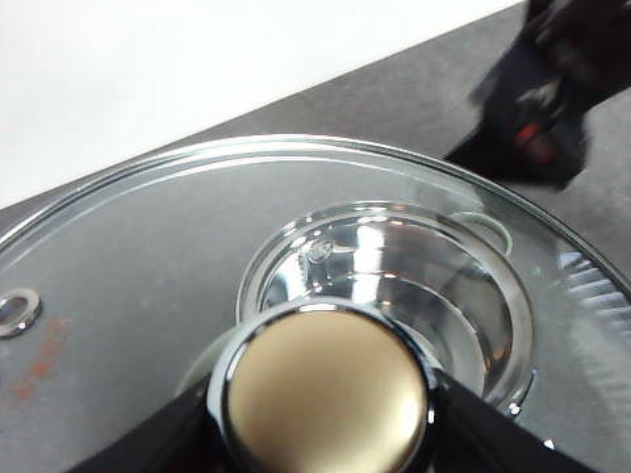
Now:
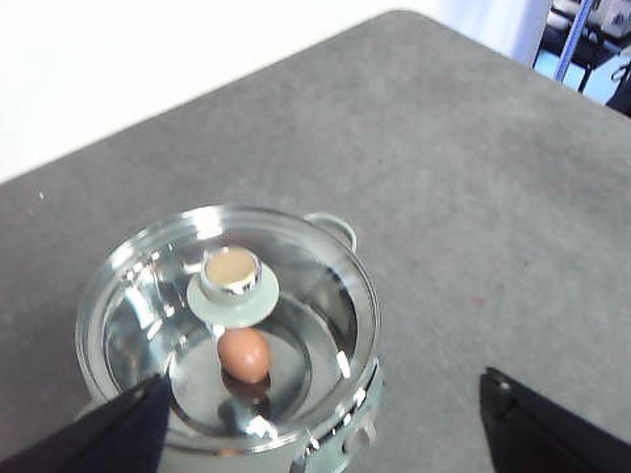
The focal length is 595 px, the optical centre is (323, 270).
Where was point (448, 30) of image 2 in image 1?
hidden
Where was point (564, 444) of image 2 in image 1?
on the gripper
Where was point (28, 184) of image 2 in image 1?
hidden
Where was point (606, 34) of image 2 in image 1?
out of view
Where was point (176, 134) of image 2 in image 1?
[323, 117]
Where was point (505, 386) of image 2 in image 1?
on the gripper
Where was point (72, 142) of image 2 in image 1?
[225, 119]
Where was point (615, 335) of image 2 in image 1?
out of view
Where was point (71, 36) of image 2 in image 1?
[238, 15]
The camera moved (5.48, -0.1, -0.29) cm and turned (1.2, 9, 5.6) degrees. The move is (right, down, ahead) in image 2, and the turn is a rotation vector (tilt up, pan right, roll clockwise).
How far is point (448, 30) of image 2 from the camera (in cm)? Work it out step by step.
Same point in image 1: hidden, so can't triangulate
Depth ≈ 111.3 cm
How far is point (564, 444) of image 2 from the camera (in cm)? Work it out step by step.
Same point in image 1: it moves with the camera, so can't triangulate
Depth ≈ 9.5 cm
